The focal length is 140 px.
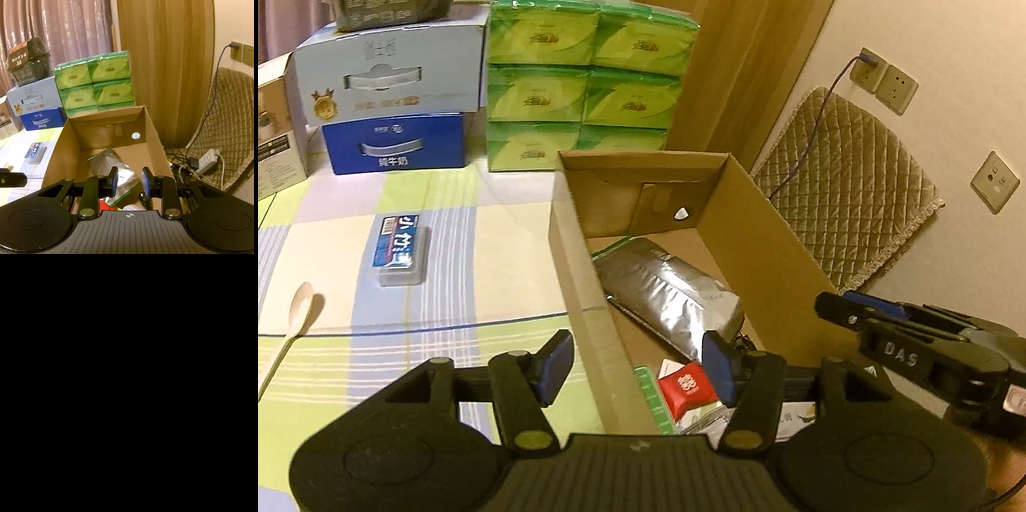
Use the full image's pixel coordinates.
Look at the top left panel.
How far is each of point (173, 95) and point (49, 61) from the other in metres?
0.63

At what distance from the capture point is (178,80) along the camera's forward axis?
711 mm

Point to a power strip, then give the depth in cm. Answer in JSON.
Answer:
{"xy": [206, 160], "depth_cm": 61.4}

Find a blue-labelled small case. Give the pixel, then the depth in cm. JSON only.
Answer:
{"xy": [34, 151], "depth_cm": 41.8}

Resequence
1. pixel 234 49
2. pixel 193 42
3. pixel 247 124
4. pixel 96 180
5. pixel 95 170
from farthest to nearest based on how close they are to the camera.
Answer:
pixel 193 42 > pixel 234 49 > pixel 247 124 > pixel 95 170 > pixel 96 180

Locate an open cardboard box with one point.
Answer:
(150, 127)

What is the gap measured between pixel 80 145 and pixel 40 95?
27.0 cm

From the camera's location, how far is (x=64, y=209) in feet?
0.18

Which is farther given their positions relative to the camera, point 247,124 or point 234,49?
point 234,49

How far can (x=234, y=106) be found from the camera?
1.633 ft

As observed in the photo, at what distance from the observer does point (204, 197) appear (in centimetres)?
6.1

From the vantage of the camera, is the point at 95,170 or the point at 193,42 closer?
the point at 95,170

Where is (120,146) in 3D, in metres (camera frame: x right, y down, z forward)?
(-0.021, 0.060, 0.445)

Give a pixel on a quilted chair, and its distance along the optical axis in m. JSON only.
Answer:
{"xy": [237, 121], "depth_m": 0.477}

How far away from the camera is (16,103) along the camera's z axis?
0.49 metres

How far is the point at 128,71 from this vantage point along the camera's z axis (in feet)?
1.45

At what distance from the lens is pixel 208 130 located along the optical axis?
2.283 ft

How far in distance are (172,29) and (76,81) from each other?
499mm

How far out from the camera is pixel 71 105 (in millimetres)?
508

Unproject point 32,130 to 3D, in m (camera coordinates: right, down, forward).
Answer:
(-0.445, 0.009, 0.581)

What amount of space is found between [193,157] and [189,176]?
152 millimetres

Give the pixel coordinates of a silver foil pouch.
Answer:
[110, 162]
